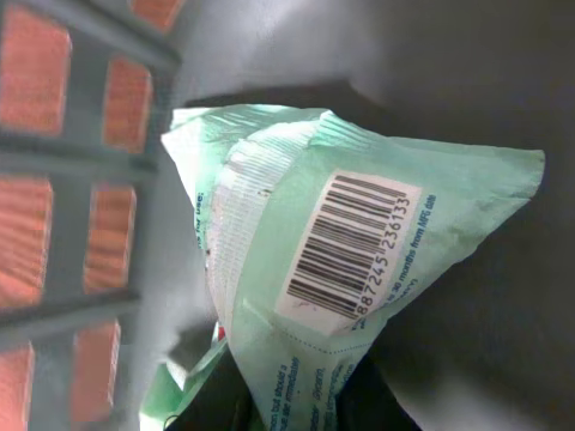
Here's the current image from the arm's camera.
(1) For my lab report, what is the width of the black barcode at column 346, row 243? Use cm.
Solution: Close to 1.4 cm.
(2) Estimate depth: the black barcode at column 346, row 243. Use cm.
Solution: Looks like 6.9 cm.
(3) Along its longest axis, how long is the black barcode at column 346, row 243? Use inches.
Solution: Approximately 1.0 in.
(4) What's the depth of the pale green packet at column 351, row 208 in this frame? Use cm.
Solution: 7.0 cm or so.
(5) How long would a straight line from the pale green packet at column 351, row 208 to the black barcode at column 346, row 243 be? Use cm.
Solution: Approximately 0.6 cm.
